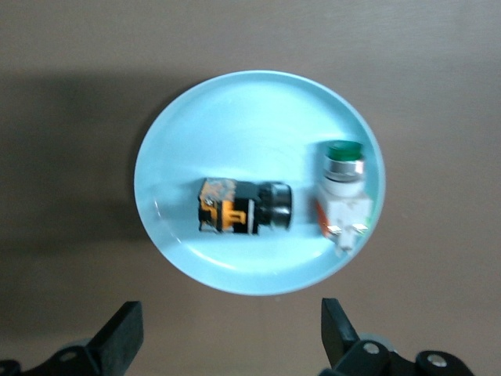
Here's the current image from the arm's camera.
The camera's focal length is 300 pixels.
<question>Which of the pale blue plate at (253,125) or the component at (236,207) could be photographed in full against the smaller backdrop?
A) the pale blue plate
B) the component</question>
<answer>B) the component</answer>
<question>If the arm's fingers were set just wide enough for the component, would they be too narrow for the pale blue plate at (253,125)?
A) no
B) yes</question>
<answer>B) yes</answer>
